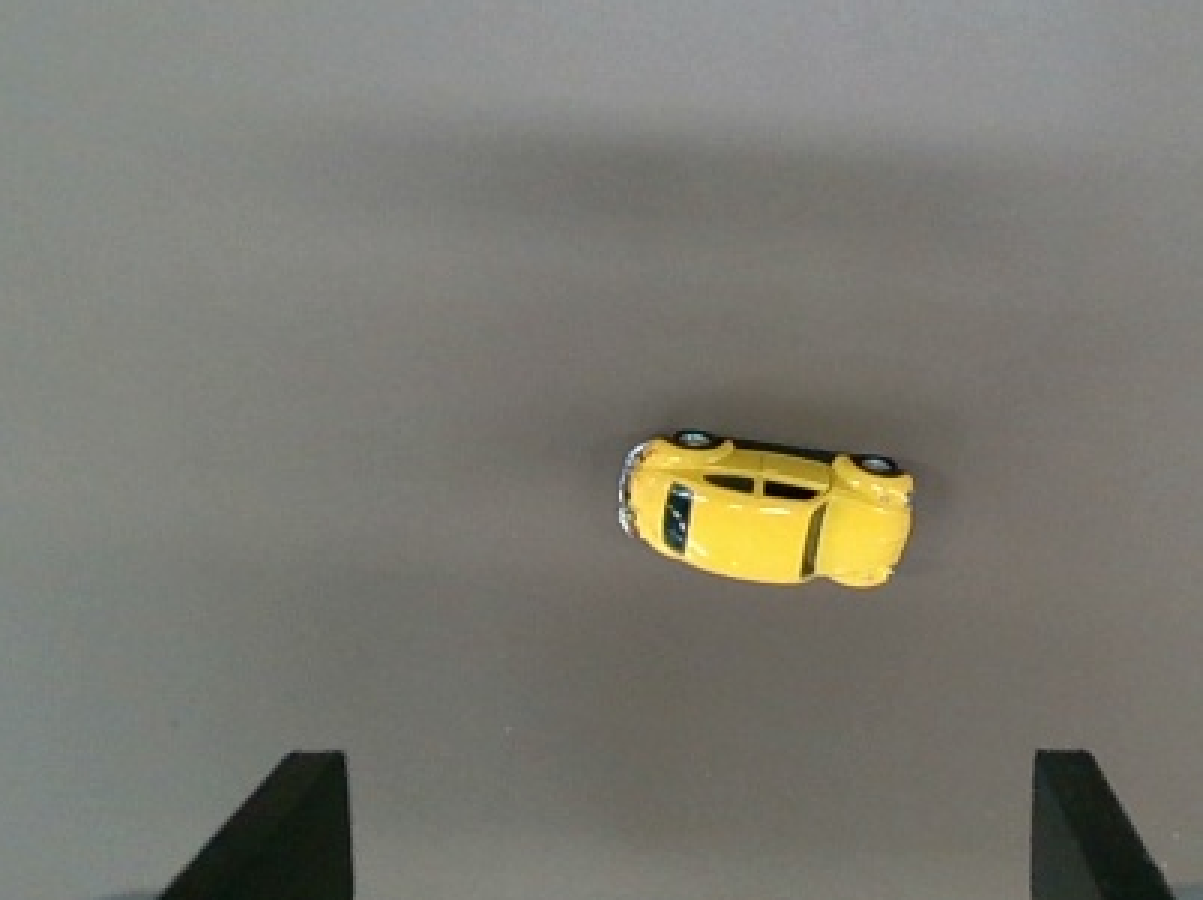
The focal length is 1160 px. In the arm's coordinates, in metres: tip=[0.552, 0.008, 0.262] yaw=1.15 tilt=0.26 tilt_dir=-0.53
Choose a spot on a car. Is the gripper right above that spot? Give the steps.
Car: at (767, 509)
Where the gripper would land: (760, 251)
Error right in the picture: about 0.002 m
Error up in the picture: about -0.083 m
Picture right, in the arm's axes = (cos(yaw), sin(yaw)) = (cos(1.15), sin(1.15)) = (0.408, 0.913)
Picture up, in the arm's axes = (-sin(yaw), cos(yaw)) = (-0.913, 0.408)
Move = error right * picture right + error up * picture up = 0.002 * (0.408, 0.913) + (-0.083) * (-0.913, 0.408) = (0.077, -0.032) m
Goal = tip + move = (0.552, 0.008) + (0.077, -0.032) = (0.629, -0.024) m
Distance to move = sqrt(0.077^2 + (-0.032)^2) = 0.083 m
Lined up (within 0.02 m)? 0.083 >= 0.02, so no
